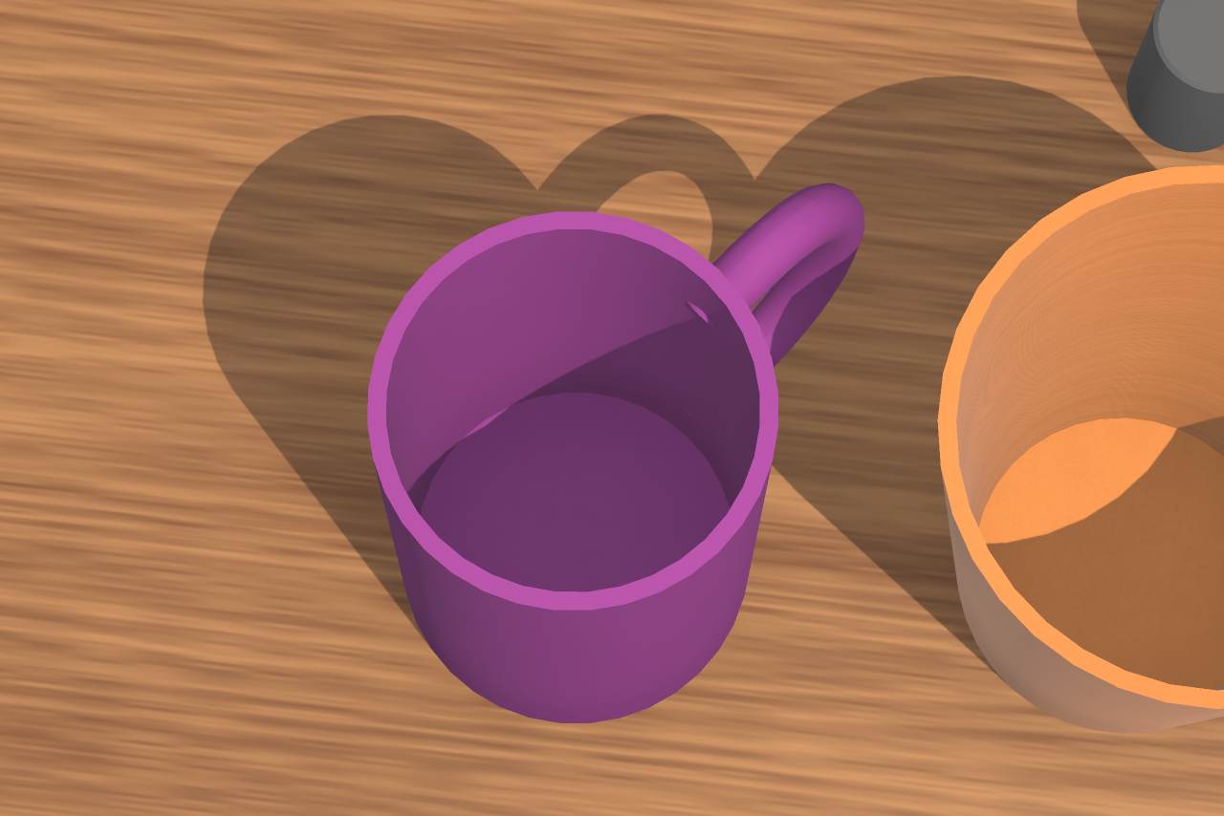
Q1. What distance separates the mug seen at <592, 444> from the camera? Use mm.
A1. 723 mm

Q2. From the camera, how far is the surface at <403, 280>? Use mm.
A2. 735 mm

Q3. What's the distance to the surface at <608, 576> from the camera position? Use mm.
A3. 717 mm

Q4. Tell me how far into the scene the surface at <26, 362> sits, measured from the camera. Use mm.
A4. 731 mm

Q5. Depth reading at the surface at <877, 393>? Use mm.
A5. 730 mm

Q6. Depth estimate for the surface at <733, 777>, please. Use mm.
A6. 713 mm

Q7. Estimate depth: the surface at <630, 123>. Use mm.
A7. 743 mm

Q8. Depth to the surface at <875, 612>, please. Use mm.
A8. 720 mm

